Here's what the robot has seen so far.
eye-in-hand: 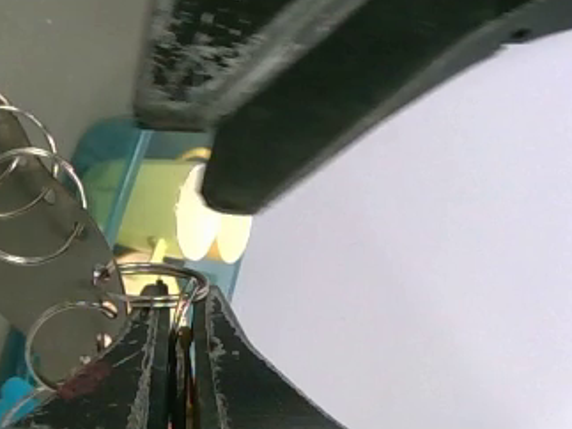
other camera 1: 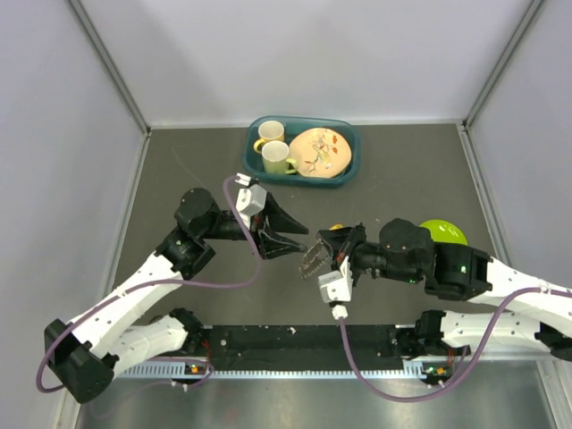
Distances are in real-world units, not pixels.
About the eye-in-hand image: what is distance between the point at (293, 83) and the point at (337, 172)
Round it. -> 0.68m
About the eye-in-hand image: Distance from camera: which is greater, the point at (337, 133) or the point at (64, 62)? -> the point at (64, 62)
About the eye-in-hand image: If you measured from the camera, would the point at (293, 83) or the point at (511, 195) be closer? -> the point at (293, 83)
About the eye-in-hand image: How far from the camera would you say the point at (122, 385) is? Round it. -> 0.09m
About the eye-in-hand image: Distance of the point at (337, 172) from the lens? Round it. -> 0.83m
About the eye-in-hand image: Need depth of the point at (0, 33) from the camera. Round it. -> 0.50m
